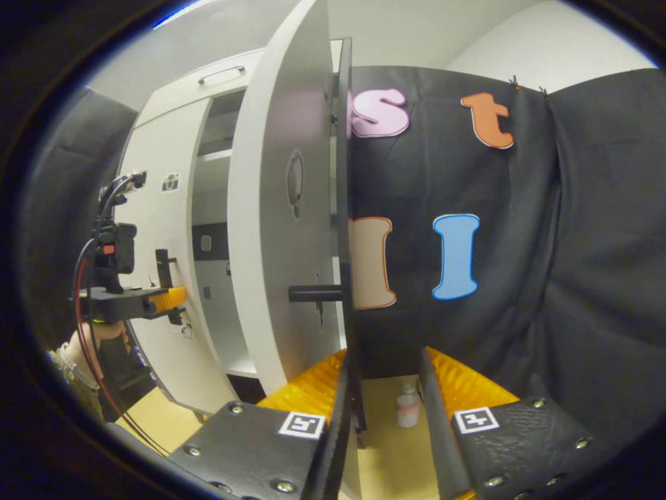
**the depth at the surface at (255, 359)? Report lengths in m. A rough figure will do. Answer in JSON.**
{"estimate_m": 0.10}

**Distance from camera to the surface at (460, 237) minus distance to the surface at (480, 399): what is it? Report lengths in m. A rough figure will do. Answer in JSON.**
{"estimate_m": 0.38}

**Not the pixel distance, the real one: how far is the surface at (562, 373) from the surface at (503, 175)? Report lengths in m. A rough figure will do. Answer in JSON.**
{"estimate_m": 0.58}

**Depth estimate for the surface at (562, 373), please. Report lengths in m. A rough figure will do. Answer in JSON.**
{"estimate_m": 0.30}

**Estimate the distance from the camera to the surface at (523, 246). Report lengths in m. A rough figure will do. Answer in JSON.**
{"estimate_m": 0.41}

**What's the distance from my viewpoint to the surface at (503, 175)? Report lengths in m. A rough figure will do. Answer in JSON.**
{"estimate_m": 0.41}

